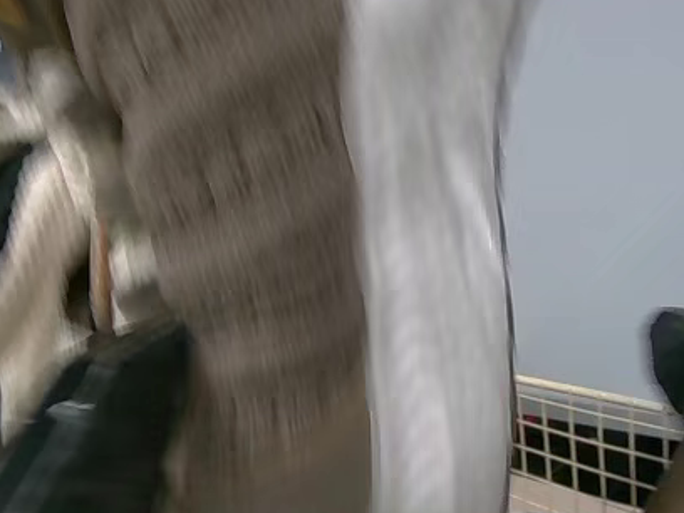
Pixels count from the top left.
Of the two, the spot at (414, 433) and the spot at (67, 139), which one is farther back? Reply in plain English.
The spot at (67, 139), I'd say.
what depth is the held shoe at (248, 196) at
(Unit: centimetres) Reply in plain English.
Approximately 9.3 cm.
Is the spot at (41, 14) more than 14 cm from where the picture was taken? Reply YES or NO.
NO
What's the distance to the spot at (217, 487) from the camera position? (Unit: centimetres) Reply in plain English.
Maybe 10.0 cm.
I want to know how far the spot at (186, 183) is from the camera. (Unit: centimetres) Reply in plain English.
Depth: 9.6 cm.
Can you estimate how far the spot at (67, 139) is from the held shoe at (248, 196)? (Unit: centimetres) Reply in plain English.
I'd say 4.0 cm.
